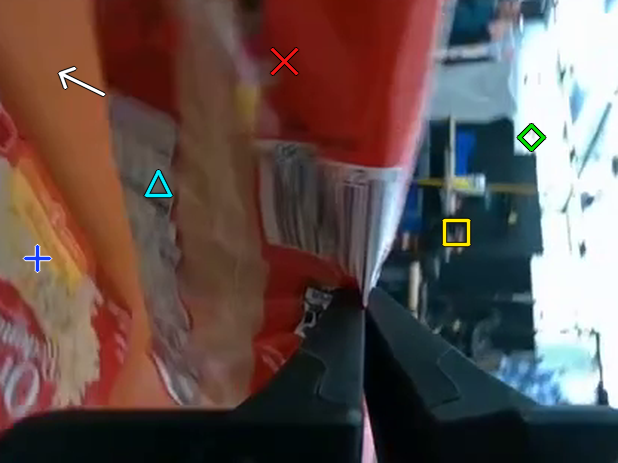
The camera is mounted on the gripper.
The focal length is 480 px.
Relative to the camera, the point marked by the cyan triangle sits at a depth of 11 cm.
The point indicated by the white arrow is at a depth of 18 cm.
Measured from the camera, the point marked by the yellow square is 306 cm away.
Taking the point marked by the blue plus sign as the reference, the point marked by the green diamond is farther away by 355 cm.
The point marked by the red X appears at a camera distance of 9 cm.
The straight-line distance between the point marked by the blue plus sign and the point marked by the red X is 15 cm.
